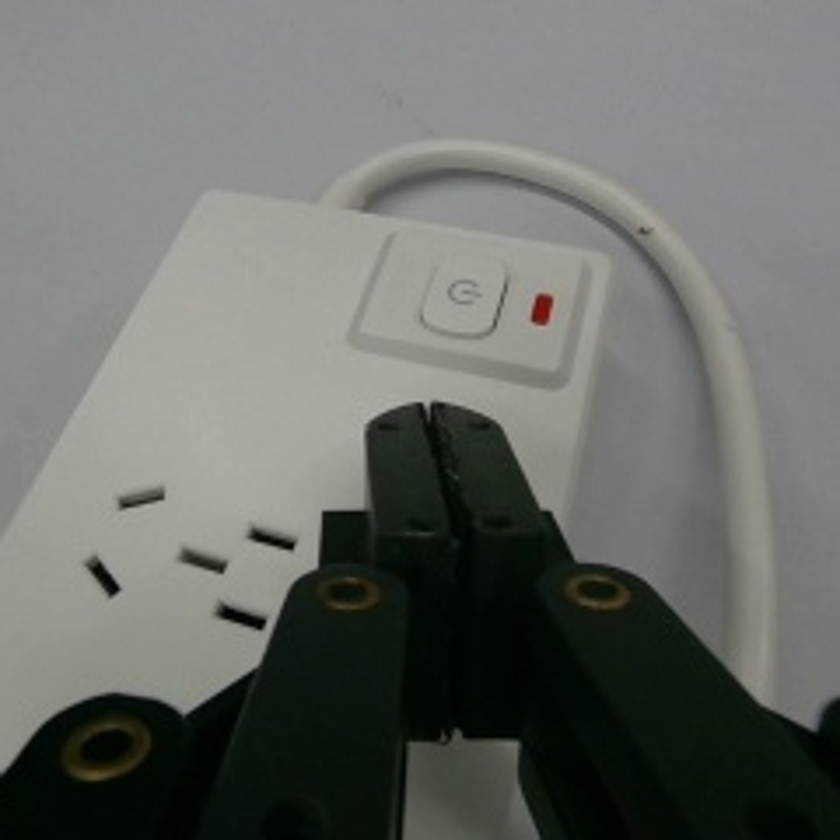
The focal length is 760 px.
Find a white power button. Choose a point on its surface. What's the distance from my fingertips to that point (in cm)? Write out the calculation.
Where the fingertips would meet: at (422, 464), depth ≈ 11.2 cm
White power button: at (463, 295), depth ≈ 13.5 cm
Ahead = object depth − fingertip depth = 13.5 − 11.2 = 2.3 cm
Right of the fingertips ≈ 0.9 cm
Down from the fingertips ≈ -2.8 cm
Distance = √(ahead² + right² + down²) = √(2.3² + 0.9² + (-2.8)²) = 3.7 cm
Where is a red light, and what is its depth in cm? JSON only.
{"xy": [540, 313], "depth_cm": 13.1}
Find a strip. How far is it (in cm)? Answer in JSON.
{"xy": [218, 404], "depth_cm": 13.0}
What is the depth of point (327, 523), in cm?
9.0
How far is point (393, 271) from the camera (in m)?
0.140
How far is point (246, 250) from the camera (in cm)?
14.8
